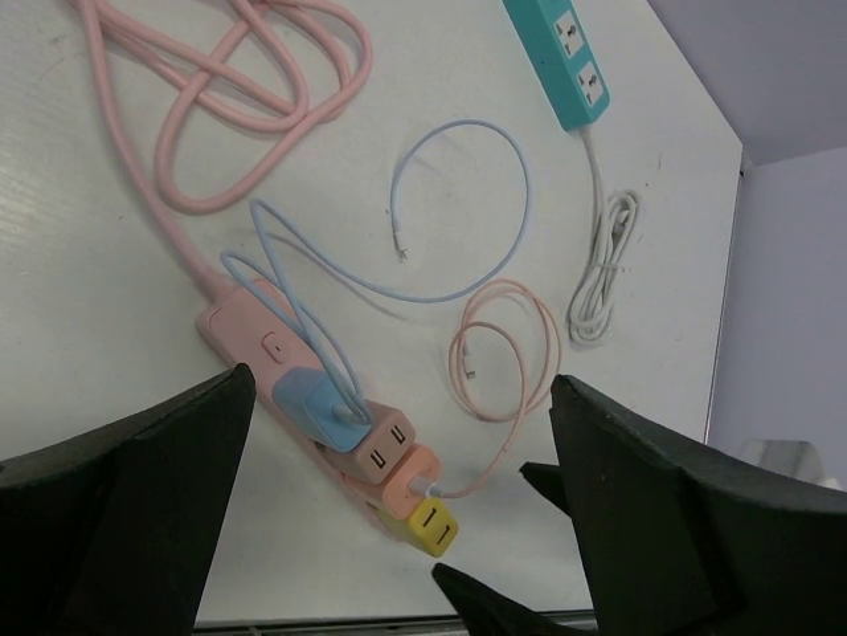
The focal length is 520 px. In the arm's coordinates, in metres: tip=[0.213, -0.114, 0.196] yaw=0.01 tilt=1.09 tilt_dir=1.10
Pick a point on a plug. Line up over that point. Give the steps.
Plug: at (430, 529)
Going straight down, the gripper lands at: (190, 356)
Offset right in the image: about 0.117 m
Offset up in the image: about -0.104 m
Image right, in the arm's axes = (cos(yaw), sin(yaw)) = (cos(0.01), sin(0.01)) = (1.000, 0.010)
Image up, in the arm's axes = (-sin(yaw), cos(yaw)) = (-0.010, 1.000)
Move = offset right * image right + offset up * image up = 0.117 * (1.000, 0.010) + (-0.104) * (-0.010, 1.000) = (0.118, -0.103) m
Goal = tip + move = (0.213, -0.114) + (0.118, -0.103) = (0.331, -0.217) m
Distance to move = sqrt(0.118^2 + (-0.103)^2) = 0.157 m
Lined up to begin with (within 0.02 m)? 0.157 >= 0.02, so no
